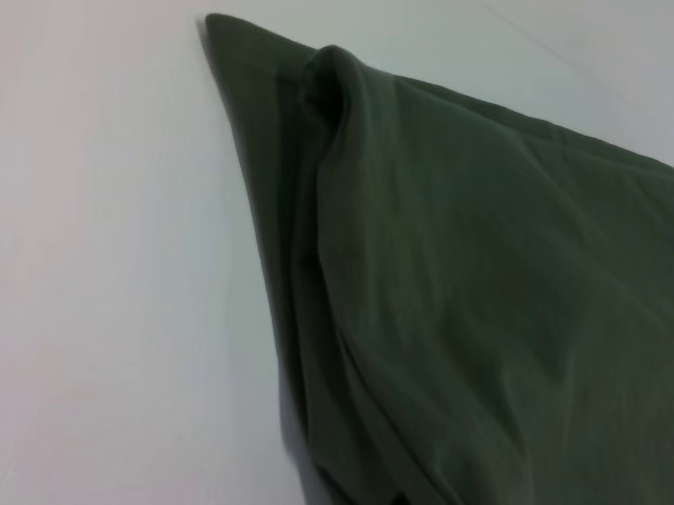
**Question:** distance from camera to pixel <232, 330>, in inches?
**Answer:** 8.3 inches

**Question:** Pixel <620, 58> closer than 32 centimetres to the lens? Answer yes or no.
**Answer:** no

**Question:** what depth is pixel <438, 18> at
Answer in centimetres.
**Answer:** 37.8 centimetres

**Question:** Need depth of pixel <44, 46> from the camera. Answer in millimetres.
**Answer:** 205 millimetres

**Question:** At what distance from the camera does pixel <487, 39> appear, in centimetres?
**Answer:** 40.7 centimetres

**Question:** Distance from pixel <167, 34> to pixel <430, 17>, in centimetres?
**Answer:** 18.5 centimetres

